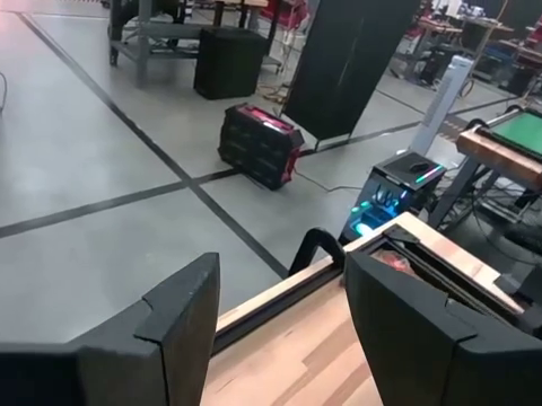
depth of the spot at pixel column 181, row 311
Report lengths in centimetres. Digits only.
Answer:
6.7
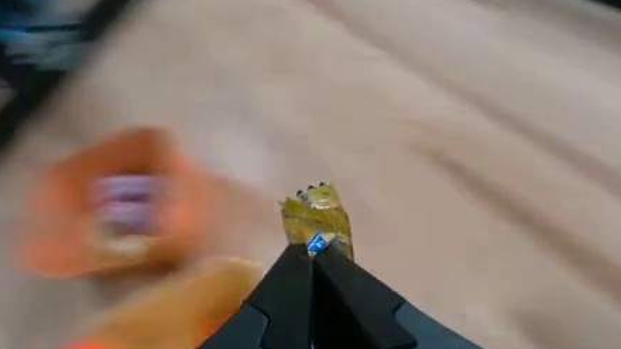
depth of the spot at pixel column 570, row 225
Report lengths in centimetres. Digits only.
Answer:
25.0
